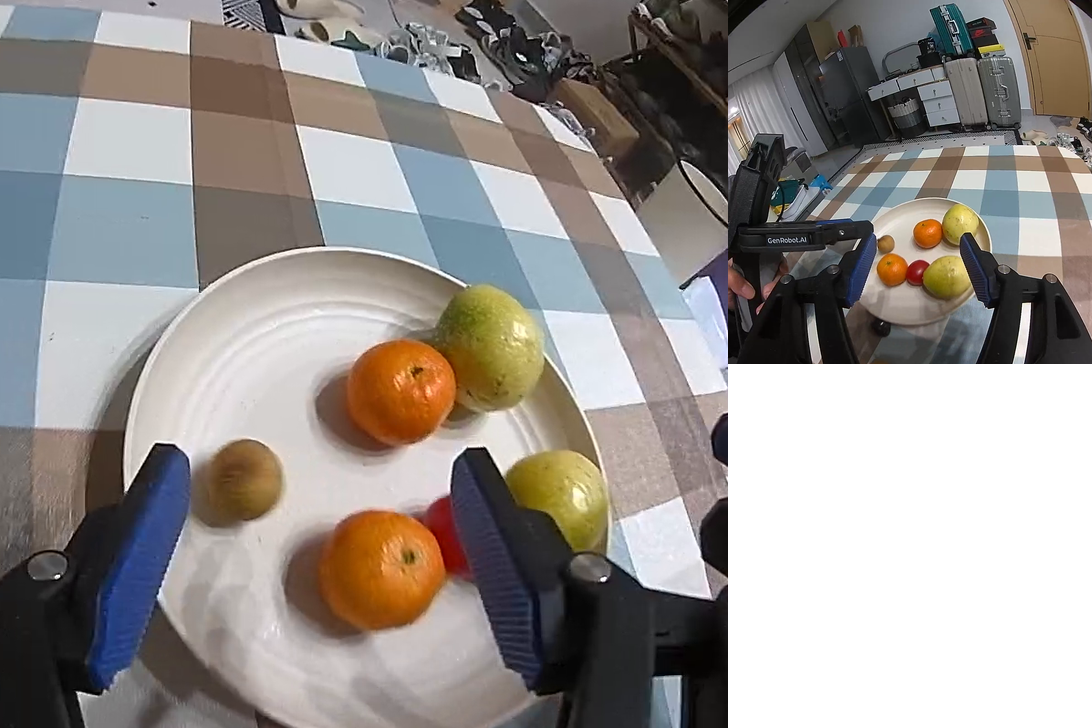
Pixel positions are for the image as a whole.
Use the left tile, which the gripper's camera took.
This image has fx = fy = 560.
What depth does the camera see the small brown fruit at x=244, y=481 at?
16.7 cm
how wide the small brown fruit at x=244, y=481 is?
2.4 cm
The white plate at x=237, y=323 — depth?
21.4 cm
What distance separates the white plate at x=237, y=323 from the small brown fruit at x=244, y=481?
6.8 cm
